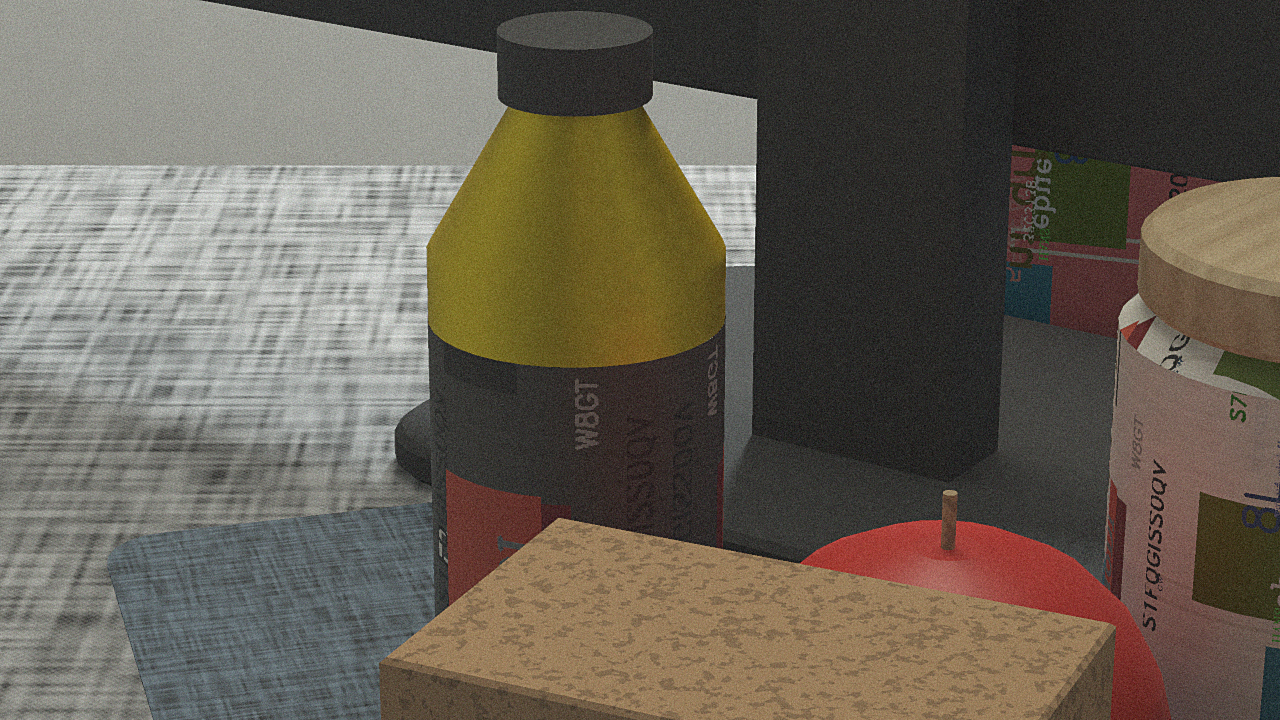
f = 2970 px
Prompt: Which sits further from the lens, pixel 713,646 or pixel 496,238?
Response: The more distant is pixel 496,238.

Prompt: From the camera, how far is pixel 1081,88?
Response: Looks like 68.4 centimeters.

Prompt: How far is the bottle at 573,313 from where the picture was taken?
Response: Depth: 55.8 centimeters.

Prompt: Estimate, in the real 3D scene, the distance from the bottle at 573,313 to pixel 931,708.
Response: That's roughly 16.9 centimeters.

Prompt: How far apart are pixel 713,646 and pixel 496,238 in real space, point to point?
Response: They're about 15.6 centimeters apart.

